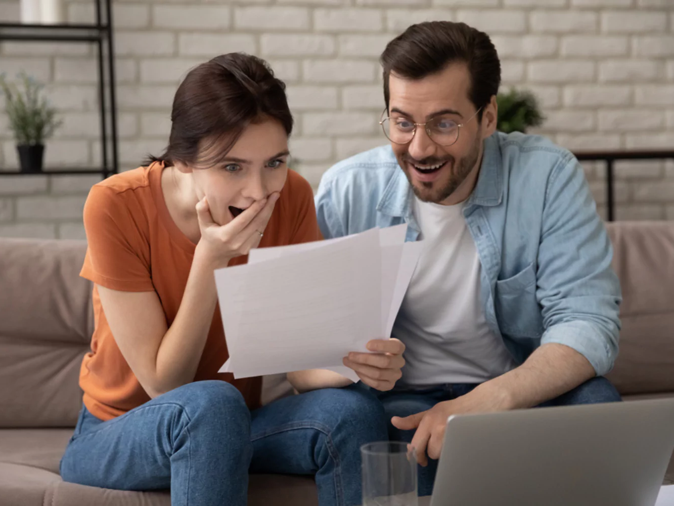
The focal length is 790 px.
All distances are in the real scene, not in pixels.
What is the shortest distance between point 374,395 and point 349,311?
31 cm

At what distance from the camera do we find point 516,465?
0.93 m

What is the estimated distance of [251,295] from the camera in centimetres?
104

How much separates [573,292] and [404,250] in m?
0.52

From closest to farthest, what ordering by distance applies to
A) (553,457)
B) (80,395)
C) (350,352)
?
(553,457) < (350,352) < (80,395)

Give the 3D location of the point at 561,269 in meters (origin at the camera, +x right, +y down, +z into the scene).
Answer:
(0.44, 0.03, 1.56)

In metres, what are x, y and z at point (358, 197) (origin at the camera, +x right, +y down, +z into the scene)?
(0.05, -0.12, 1.69)

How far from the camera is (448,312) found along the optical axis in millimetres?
1613

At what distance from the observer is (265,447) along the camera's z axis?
4.54ft

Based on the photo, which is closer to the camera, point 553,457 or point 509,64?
point 553,457

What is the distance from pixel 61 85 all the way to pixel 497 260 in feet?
6.06

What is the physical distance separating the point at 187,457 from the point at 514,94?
2034 millimetres

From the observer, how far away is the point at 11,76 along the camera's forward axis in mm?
2721

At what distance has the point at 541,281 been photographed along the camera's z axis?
5.22 ft

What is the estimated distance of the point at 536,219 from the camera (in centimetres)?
161

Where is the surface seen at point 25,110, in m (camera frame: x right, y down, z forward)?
(-1.03, -0.47, 2.60)

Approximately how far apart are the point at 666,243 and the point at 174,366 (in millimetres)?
1342

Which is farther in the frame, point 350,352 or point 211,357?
point 211,357

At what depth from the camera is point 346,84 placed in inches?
117

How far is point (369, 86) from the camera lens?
3.00m

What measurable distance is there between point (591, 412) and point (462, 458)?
0.16 metres

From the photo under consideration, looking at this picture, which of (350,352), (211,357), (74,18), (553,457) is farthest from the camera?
(74,18)

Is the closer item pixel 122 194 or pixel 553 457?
pixel 553 457
